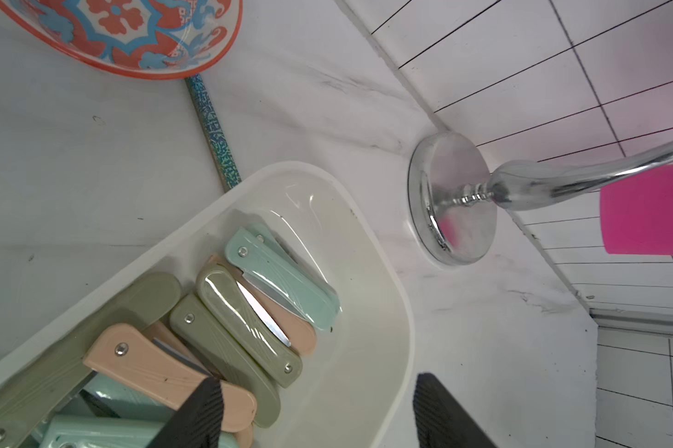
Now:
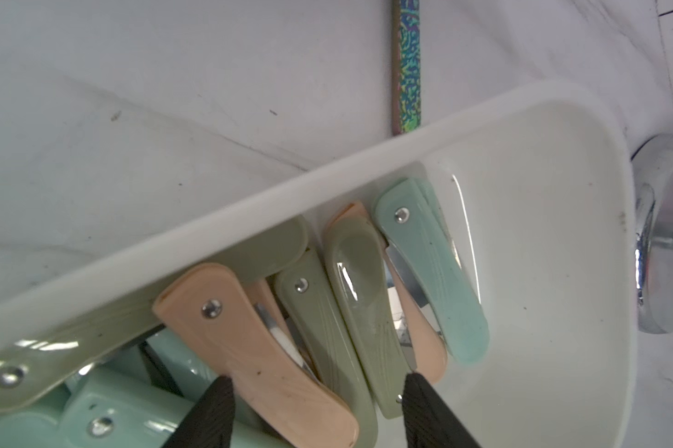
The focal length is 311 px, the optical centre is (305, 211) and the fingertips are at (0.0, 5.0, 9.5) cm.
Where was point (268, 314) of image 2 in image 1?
[168, 344]
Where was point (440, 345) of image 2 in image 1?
[308, 327]
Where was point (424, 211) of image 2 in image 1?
[255, 243]
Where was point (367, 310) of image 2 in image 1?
[243, 321]
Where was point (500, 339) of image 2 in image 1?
[350, 307]
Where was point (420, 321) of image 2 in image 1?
[287, 315]
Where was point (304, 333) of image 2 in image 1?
[203, 351]
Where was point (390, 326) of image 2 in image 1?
[264, 326]
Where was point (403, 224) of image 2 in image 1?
[246, 256]
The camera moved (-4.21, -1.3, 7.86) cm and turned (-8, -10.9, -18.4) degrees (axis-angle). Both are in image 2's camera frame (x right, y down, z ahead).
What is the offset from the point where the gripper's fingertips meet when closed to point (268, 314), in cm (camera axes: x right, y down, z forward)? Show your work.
In image 1: (168, 344)
Lens distortion: small, but non-square pixels can throw off triangulation
Depth by eye ≈ 11.0 cm
Right of the camera ≈ -1.3 cm
Down from the camera ≈ 3.4 cm
From the fingertips = (right, down, depth) - fingertips = (-1.3, 3.4, 11.0) - (0.0, 5.0, 9.5) = (-1.3, -1.6, 1.5) cm
Would closing now pinch that exact spot? no
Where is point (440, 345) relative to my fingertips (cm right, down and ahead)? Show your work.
In image 1: (308, 327)
Lens distortion: small
With the camera's turn undone = (308, 327) rotated by (8, 10.9, 18.4) degrees = (336, 286)
Parallax in x = 336 - 440 = -104 px
Pixels from centre = 336 - 305 = 31 px
Depth = (focal length * move right - pixels from centre * move ahead) / parallax = (311 * (-4.21) - 31 * 7.86) / (-104) = (-1309.31 - 243.66) / (-104) = -1552.97 / (-104) = 14.9 cm
Right of the camera ≈ 6.4 cm
Down from the camera ≈ 6.0 cm
From the fingertips = (right, down, depth) - fingertips = (6.4, 6.0, 14.9) - (0.0, 5.0, 9.5) = (6.4, 1.0, 5.4) cm
Would closing now pinch that exact spot? no
